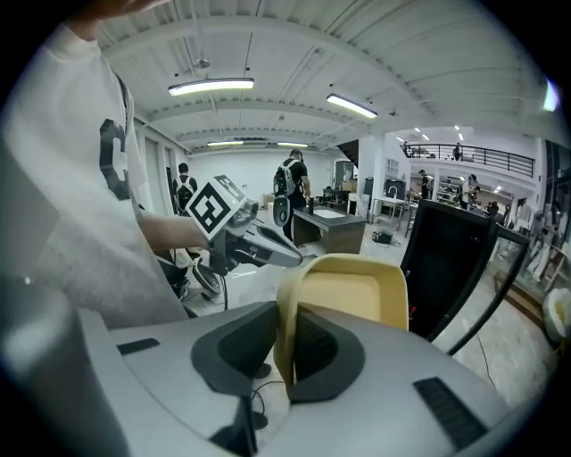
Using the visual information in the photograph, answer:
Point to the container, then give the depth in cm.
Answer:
(350, 303), 13.7 cm

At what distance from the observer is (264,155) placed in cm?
475.5

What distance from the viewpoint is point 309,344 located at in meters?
0.075

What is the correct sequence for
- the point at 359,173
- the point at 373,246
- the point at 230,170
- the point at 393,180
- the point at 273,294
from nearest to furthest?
the point at 273,294 → the point at 373,246 → the point at 393,180 → the point at 359,173 → the point at 230,170

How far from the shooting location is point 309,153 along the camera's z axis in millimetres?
4945

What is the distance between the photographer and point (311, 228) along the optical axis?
1910 millimetres

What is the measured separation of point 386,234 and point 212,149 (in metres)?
6.067

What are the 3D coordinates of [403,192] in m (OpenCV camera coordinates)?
(3.225, -1.112, 2.818)

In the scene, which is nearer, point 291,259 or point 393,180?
point 291,259

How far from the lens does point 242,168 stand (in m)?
4.798

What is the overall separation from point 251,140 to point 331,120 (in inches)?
108.30

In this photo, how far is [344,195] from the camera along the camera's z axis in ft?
14.462

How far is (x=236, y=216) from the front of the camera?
186 mm

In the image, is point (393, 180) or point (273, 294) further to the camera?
point (393, 180)

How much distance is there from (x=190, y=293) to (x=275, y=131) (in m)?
4.806

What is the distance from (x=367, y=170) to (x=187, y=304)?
209.88 inches

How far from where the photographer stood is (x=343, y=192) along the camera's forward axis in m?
4.390

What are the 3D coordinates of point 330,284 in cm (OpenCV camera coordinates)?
(5.1, 5.5, 13.7)
